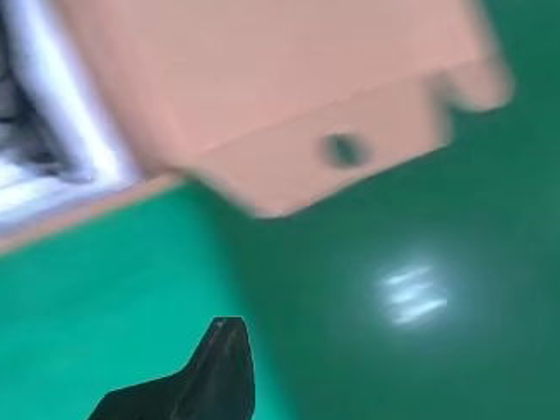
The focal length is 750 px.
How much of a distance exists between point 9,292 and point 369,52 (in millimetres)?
233

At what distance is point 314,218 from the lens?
481mm

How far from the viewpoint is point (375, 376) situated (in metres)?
0.48

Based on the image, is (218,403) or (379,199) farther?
(379,199)

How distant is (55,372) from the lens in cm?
39.9

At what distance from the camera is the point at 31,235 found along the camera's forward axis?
1.325 feet

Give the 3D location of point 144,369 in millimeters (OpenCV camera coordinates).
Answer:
(-71, 86, 419)

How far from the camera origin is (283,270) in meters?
0.47

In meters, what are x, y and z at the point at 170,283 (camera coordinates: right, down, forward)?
(-0.059, 0.042, 0.435)

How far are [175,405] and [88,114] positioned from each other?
326mm

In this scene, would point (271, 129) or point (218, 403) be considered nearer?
point (218, 403)

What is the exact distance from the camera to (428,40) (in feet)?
1.53

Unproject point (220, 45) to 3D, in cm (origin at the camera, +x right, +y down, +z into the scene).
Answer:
(-2.9, -8.5, 41.6)

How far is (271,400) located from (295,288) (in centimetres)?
6.9

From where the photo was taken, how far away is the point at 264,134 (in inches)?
16.70

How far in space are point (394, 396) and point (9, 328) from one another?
9.17 inches

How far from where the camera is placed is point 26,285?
402mm

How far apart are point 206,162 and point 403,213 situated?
0.16 meters

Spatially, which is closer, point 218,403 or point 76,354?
point 218,403

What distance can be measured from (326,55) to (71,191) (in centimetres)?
15.5

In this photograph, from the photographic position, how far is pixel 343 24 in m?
0.44
